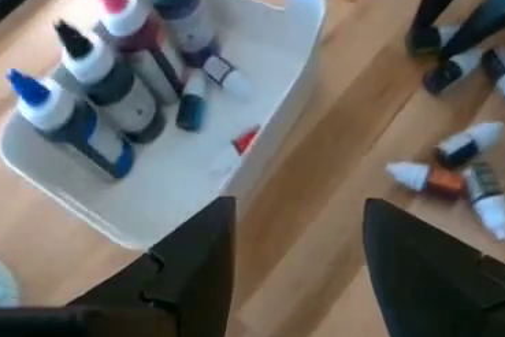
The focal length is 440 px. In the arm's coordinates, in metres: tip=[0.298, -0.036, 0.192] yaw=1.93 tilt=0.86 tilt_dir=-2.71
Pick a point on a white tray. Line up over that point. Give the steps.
White tray: pixel (136, 208)
Where the gripper would land: (310, 324)
Offset right in the image ≈ -0.124 m
Offset up in the image ≈ 0.081 m
Image right, in the arm's axes = (cos(yaw), sin(yaw)) = (cos(1.93), sin(1.93)) = (-0.352, 0.936)
Image up, in the arm's axes = (-sin(yaw), cos(yaw)) = (-0.936, -0.352)
Move = offset right × image right + offset up × image up = -0.124 × (-0.352, 0.936) + 0.081 × (-0.936, -0.352) = (-0.032, -0.145) m
Goal = tip + move = (0.298, -0.036) + (-0.032, -0.145) = (0.266, -0.181) m
Length of the move = √((-0.032)² + (-0.145)²) = 0.148 m
Already lined up (within 0.02 m)? 0.148 ≥ 0.02, so no
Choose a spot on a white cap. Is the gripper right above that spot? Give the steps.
White cap: pixel (409, 173)
Where the gripper would land: (310, 324)
Offset right in the image ≈ 0.072 m
Offset up in the image ≈ 0.092 m
Image right, in the arm's axes = (cos(yaw), sin(yaw)) = (cos(1.93), sin(1.93)) = (-0.352, 0.936)
Image up, in the arm's axes = (-sin(yaw), cos(yaw)) = (-0.936, -0.352)
Move = offset right × image right + offset up × image up = 0.072 × (-0.352, 0.936) + 0.092 × (-0.936, -0.352) = (-0.111, 0.035) m
Goal = tip + move = (0.298, -0.036) + (-0.111, 0.035) = (0.187, -0.001) m
Length of the move = √((-0.111)² + 0.035²) = 0.116 m
Lined up (within 0.02 m)? 0.116 ≥ 0.02, so no
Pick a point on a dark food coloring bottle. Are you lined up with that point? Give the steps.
Dark food coloring bottle: pixel (486, 195)
Where the gripper would land: (310, 324)
Offset right in the image ≈ 0.116 m
Offset up in the image ≈ 0.072 m
Image right, in the arm's axes = (cos(yaw), sin(yaw)) = (cos(1.93), sin(1.93)) = (-0.352, 0.936)
Image up, in the arm's axes = (-sin(yaw), cos(yaw)) = (-0.936, -0.352)
Move = offset right × image right + offset up × image up = 0.116 × (-0.352, 0.936) + 0.072 × (-0.936, -0.352) = (-0.108, 0.083) m
Goal = tip + move = (0.298, -0.036) + (-0.108, 0.083) = (0.190, 0.047) m
Length of the move = √((-0.108)² + 0.083²) = 0.136 m
Lined up (within 0.02 m)? 0.136 ≥ 0.02, so no
